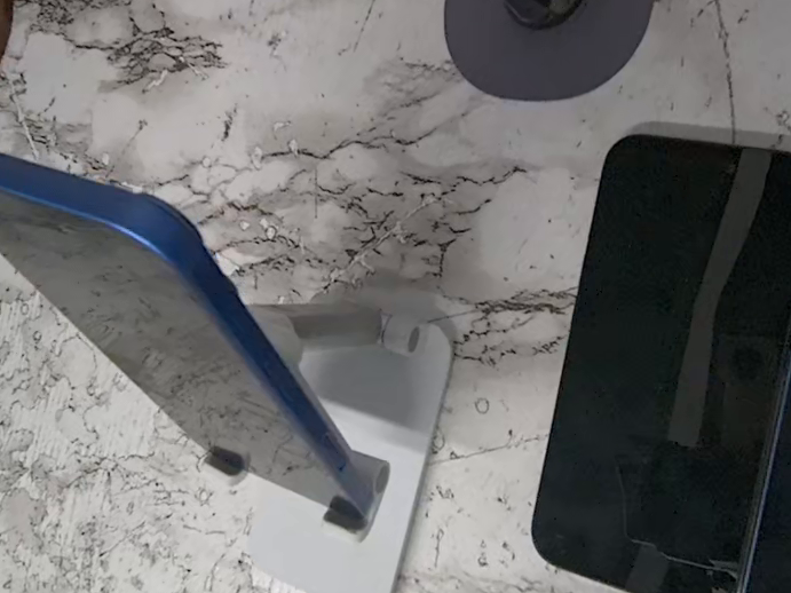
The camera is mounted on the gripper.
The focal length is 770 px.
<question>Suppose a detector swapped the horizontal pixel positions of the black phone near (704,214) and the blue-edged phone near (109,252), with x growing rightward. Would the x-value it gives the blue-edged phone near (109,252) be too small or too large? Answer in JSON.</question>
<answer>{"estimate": "too large"}</answer>
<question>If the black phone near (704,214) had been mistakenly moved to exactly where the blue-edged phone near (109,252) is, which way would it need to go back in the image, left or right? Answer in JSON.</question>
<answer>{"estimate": "right"}</answer>
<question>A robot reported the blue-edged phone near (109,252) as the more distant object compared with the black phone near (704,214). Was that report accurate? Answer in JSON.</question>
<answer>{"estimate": "no"}</answer>
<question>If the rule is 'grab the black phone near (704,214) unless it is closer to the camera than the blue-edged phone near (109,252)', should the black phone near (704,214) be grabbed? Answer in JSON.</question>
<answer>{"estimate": "yes"}</answer>
